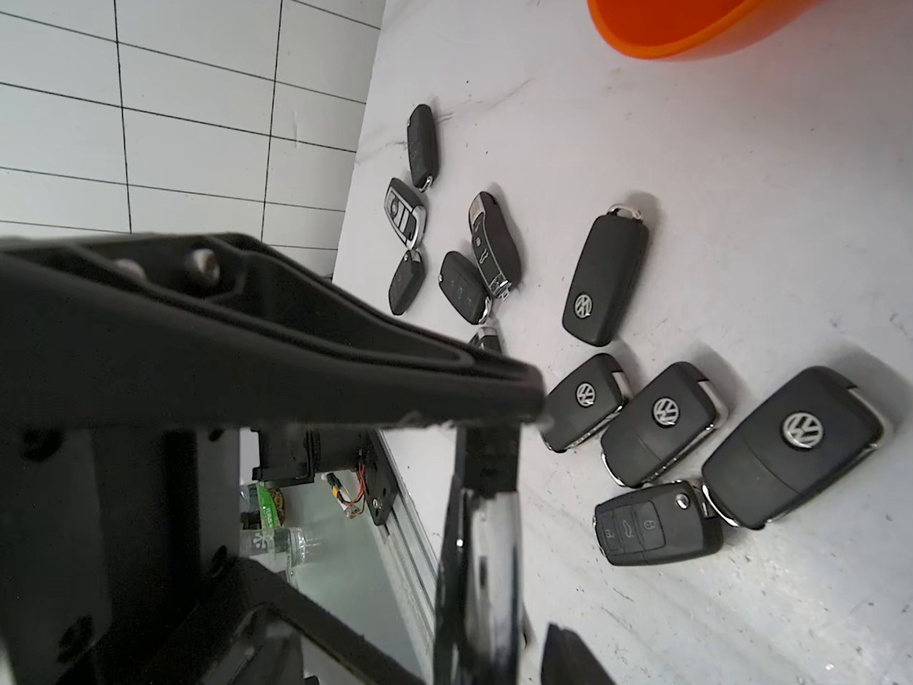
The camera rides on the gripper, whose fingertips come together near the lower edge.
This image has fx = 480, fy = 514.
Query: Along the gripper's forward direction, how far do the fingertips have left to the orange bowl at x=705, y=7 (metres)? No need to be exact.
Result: 0.19 metres
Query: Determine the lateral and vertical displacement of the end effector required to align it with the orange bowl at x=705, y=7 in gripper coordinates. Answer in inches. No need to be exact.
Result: 5 inches to the right, 5 inches up
